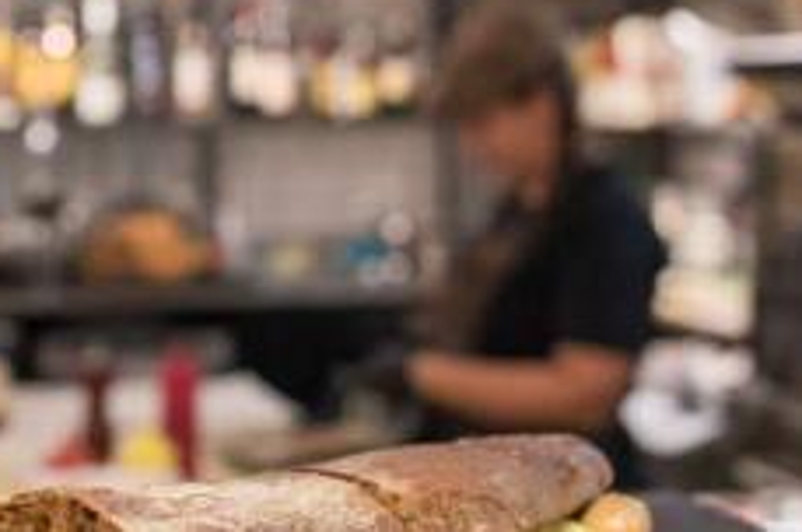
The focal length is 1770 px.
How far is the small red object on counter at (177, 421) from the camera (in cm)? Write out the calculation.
Endpoints: (182, 345), (182, 479)
Real size: about 21.0 cm
Apparent size = 479 - 345 = 134 px
Distance from the camera = focal length * real size / apparent size = 1770 * 21.0 / 134 = 277.4 cm
